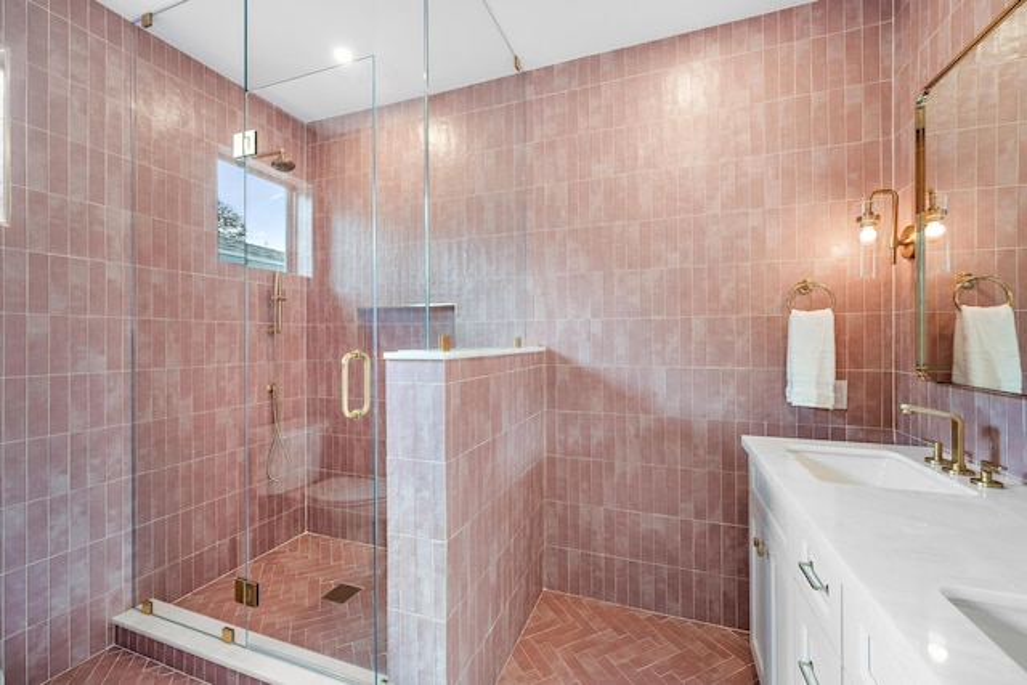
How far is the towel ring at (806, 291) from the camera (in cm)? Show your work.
Endpoints: (786, 299), (835, 298)
Physical size ≈ 22.8 cm
Size in the image = √((835 - 786)² + (299 - 298)²) = 49 px
Focal length ≈ 430 px
Depth = focal length · physical size / size in the image = 430 · 22.8 / 49 = 200.1 cm
